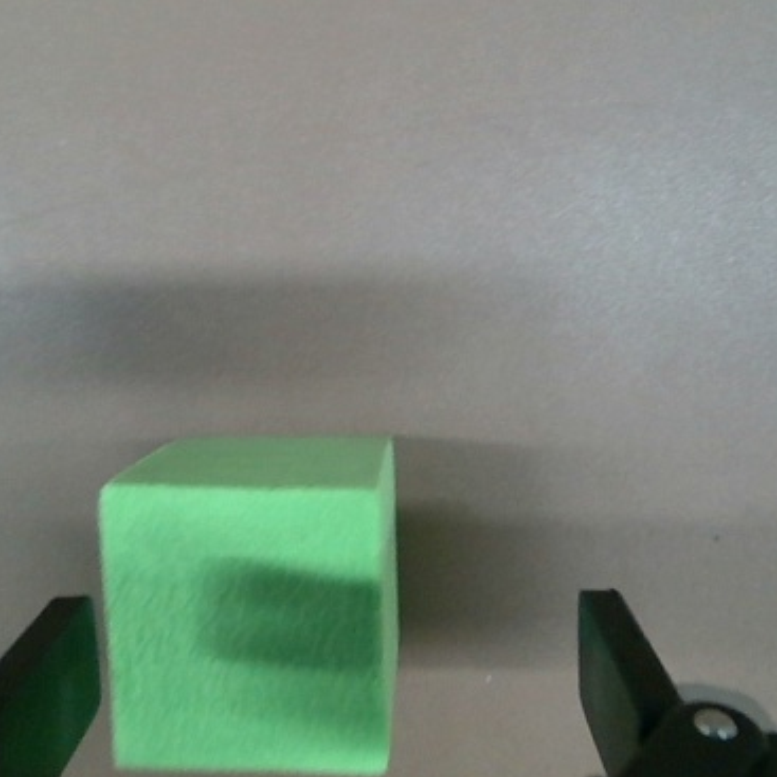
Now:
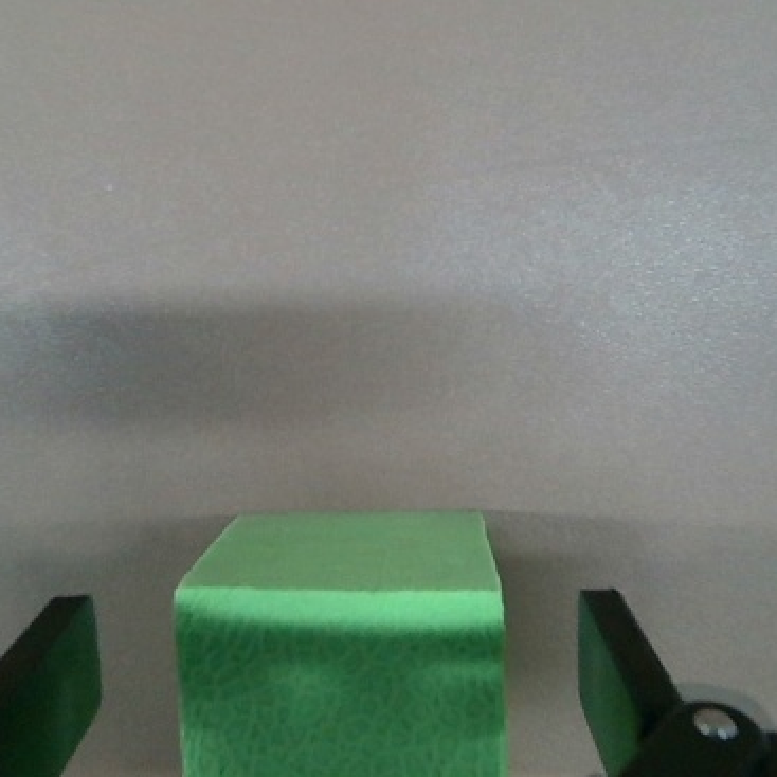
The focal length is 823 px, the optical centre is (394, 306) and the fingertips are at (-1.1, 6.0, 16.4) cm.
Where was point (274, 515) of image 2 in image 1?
[208, 438]
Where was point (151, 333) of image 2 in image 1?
[101, 276]
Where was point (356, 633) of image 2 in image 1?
[254, 525]
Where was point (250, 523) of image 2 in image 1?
[185, 444]
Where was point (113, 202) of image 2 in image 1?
[66, 156]
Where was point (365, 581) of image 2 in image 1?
[267, 481]
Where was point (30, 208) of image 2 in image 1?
out of view
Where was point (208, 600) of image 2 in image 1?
[129, 496]
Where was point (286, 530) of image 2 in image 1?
[215, 448]
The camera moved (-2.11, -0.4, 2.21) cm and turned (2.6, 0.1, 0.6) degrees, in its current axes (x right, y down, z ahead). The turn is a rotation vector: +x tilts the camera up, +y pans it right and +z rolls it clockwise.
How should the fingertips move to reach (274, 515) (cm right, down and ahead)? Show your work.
Same point in image 1: (208, 438)
Lens distortion: small
Without the rotation = (208, 438) rotated by (-2.6, -0.1, -0.6) degrees = (207, 479)
Shift in x = 207 − 274 = -67 px
Pixels from centre = 207 − 394 = -187 px
Depth = (focal length × move right − pixels from centre × move ahead) / shift = (823 × (-2.11) − (-187) × 2.21) / (-67) = (-1736.53 − (-413.27)) / (-67) = -1323.26 / (-67) = 19.8 cm
Right of the camera = (x − centre x) × depth / focal length = (274 − 394) × 19.8 / 823 = -2.9 cm
Down from the camera = (y − centre y) × depth / focal length = (515 − 306) × 19.8 / 823 = 5.0 cm
Offset = (right, down, depth) − fingertips = (-2.9, 5.0, 19.8) − (-1.1, 6.0, 16.4) = (-1.8, -1.0, 3.4) cm
Is that point where the fingertips would close? no
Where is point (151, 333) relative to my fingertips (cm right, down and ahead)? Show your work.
Same point in image 1: (101, 276)
Lens distortion: small
Without the rotation = (101, 276) rotated by (-2.6, -0.1, -0.6) degrees = (99, 316)
Shift in x = 99 − 151 = -52 px
Pixels from centre = 99 − 394 = -295 px
Depth = (focal length × move right − pixels from centre × move ahead) / shift = (823 × (-2.11) − (-295) × 2.21) / (-52) = (-1736.53 − (-651.95)) / (-52) = -1084.58 / (-52) = 20.9 cm
Right of the camera = (x − centre x) × depth / focal length = (151 − 394) × 20.9 / 823 = -6.2 cm
Down from the camera = (y − centre y) × depth / focal length = (333 − 306) × 20.9 / 823 = 0.7 cm
Offset = (right, down, depth) − fingertips = (-6.2, 0.7, 20.9) − (-1.1, 6.0, 16.4) = (-5.1, -5.3, 4.5) cm
Is that point where the fingertips would close? no
